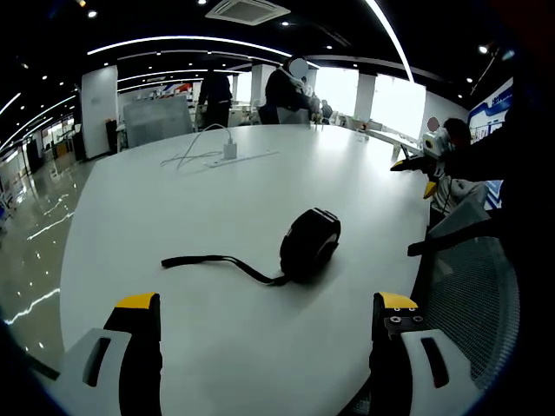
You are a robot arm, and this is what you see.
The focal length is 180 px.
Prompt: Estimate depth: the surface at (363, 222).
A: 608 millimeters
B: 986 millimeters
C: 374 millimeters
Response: C

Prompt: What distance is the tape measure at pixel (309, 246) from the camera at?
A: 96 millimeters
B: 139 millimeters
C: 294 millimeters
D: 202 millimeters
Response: D

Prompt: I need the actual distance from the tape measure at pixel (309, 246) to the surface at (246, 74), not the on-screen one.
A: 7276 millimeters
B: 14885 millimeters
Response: A

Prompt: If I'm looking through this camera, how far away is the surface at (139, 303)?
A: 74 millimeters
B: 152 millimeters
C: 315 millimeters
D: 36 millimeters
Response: A

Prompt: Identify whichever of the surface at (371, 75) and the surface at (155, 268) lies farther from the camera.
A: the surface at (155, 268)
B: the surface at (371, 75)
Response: B

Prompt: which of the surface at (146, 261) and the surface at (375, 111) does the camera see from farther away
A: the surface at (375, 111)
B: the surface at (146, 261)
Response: A

